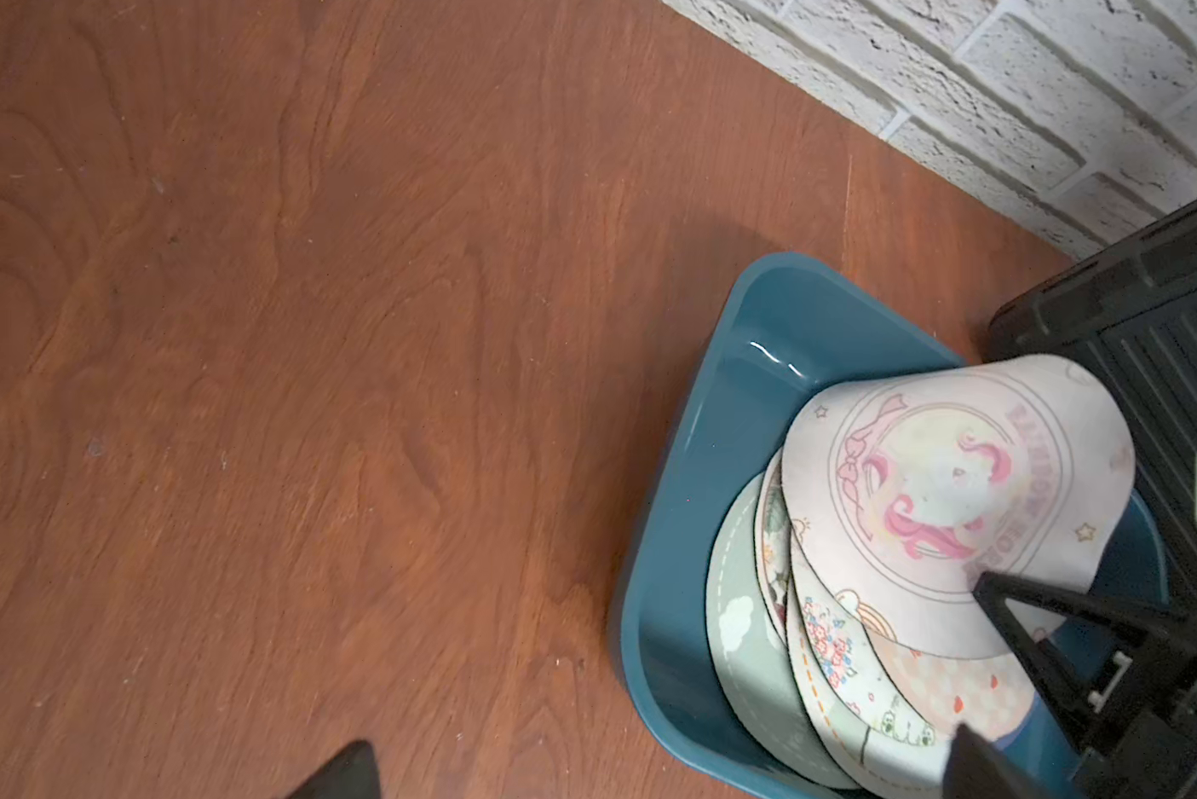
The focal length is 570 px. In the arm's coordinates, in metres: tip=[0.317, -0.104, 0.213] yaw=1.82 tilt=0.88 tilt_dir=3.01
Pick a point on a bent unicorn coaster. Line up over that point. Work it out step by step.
Bent unicorn coaster: at (951, 486)
Going straight down, the gripper lands at: (492, 678)
Offset right in the image: about 0.223 m
Offset up in the image: about 0.090 m
Image right, in the arm's axes = (cos(yaw), sin(yaw)) = (cos(1.82), sin(1.82)) = (-0.247, 0.969)
Image up, in the arm's axes = (-sin(yaw), cos(yaw)) = (-0.969, -0.247)
Move = offset right * image right + offset up * image up = 0.223 * (-0.247, 0.969) + 0.090 * (-0.969, -0.247) = (-0.142, 0.194) m
Target = tip + move = (0.317, -0.104) + (-0.142, 0.194) = (0.175, 0.090) m
Distance to move = sqrt((-0.142)^2 + 0.194^2) = 0.240 m
Lined up to begin with (within 0.02 m)? 0.240 >= 0.02, so no
